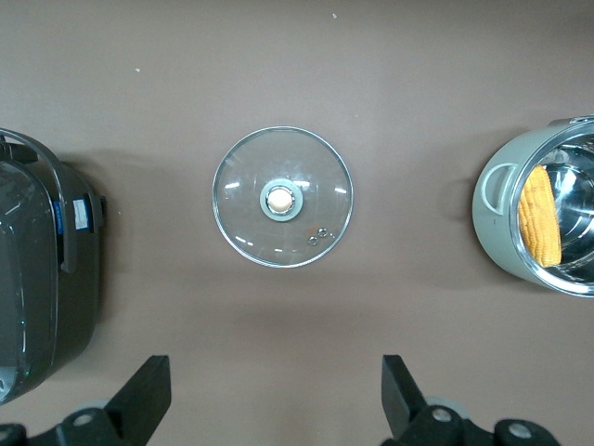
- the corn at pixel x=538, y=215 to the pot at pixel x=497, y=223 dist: 7 cm
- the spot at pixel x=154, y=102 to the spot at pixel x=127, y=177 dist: 14 cm
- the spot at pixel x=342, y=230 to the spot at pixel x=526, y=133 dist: 32 cm
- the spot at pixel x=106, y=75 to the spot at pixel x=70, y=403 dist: 60 cm
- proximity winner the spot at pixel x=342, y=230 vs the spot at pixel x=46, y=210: the spot at pixel x=46, y=210
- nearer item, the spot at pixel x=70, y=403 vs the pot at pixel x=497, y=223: the pot at pixel x=497, y=223
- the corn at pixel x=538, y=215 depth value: 52 cm
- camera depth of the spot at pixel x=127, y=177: 62 cm
